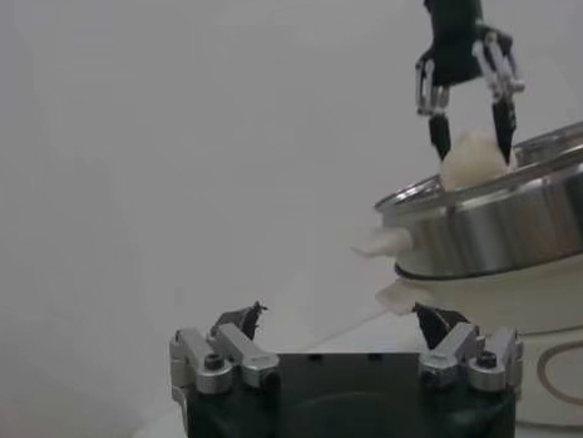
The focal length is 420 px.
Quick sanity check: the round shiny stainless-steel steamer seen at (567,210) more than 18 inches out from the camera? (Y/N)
N

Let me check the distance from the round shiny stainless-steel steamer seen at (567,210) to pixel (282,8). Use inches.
23.1

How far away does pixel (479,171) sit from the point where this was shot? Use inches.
14.7

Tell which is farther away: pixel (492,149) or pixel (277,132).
pixel (277,132)

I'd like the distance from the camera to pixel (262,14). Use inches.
27.2

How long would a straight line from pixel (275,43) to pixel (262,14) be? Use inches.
2.0

